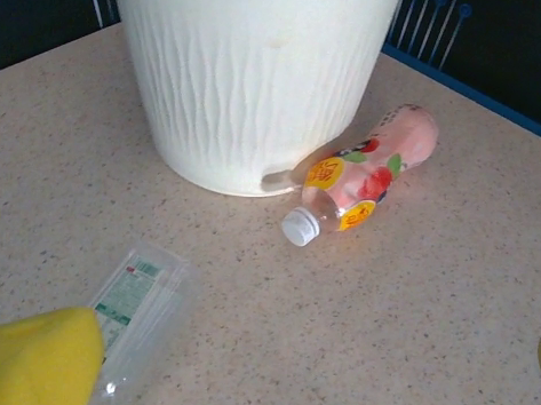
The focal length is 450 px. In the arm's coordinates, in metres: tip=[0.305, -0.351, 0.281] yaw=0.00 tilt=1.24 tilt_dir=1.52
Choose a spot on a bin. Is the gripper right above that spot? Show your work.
Bin: at (255, 57)
Where the gripper would land: below the picture
Offset right in the picture ≈ -0.033 m
Offset up in the picture ≈ 0.235 m
Picture right, in the arm's axes = (cos(yaw), sin(yaw)) = (cos(0.00), sin(0.00)) = (1.000, 0.000)
Picture up, in the arm's axes = (-sin(yaw), cos(yaw)) = (0.000, 1.000)
Move = offset right × picture right + offset up × picture up = -0.033 × (1.000, 0.000) + 0.235 × (0.000, 1.000) = (-0.033, 0.235) m
Goal = tip + move = (0.305, -0.351) + (-0.033, 0.235) = (0.272, -0.116) m
Distance to move = √((-0.033)² + 0.235²) = 0.237 m
Lined up (within 0.02 m)? 0.237 ≥ 0.02, so no
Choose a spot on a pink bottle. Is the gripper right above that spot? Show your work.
Pink bottle: at (372, 167)
Where the gripper would land: below the picture
Offset right in the picture ≈ 0.080 m
Offset up in the picture ≈ 0.250 m
Picture right, in the arm's axes = (cos(yaw), sin(yaw)) = (cos(0.00), sin(0.00)) = (1.000, 0.000)
Picture up, in the arm's axes = (-sin(yaw), cos(yaw)) = (0.000, 1.000)
Move = offset right × picture right + offset up × picture up = 0.080 × (1.000, 0.000) + 0.250 × (0.000, 1.000) = (0.080, 0.250) m
Goal = tip + move = (0.305, -0.351) + (0.080, 0.250) = (0.385, -0.101) m
Distance to move = √(0.080² + 0.250²) = 0.262 m
Lined up (within 0.02 m)? 0.262 ≥ 0.02, so no
